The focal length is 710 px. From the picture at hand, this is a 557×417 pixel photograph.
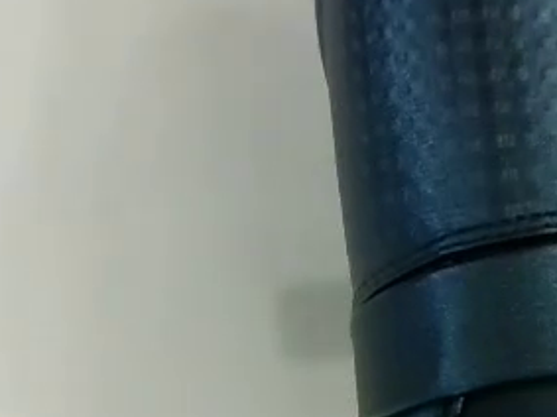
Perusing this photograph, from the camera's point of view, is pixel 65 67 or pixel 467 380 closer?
pixel 467 380

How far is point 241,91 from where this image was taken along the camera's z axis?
0.830ft

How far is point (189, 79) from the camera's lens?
0.839ft

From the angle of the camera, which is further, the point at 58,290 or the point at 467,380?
the point at 58,290

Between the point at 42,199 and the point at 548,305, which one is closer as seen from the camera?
the point at 548,305

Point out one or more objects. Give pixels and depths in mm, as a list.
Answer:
- glossy black leather dress shoe [522, 158]: 92 mm
- bare tan tabletop [0, 179]: 278 mm

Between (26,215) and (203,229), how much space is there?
7.6cm

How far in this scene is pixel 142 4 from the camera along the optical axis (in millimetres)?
254

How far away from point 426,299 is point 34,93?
8.52 inches

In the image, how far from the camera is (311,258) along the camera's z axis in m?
0.260

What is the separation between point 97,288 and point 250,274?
64 millimetres

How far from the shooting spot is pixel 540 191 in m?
0.091

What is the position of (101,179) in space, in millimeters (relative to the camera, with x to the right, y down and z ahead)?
(-68, -12, 270)

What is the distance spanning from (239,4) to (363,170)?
15.7 cm

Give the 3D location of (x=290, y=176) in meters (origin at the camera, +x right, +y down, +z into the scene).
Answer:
(0.004, -0.012, 0.255)

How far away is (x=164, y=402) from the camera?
0.283m

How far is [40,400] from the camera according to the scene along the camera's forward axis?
29.5cm

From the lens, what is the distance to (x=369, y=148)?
10.7 cm
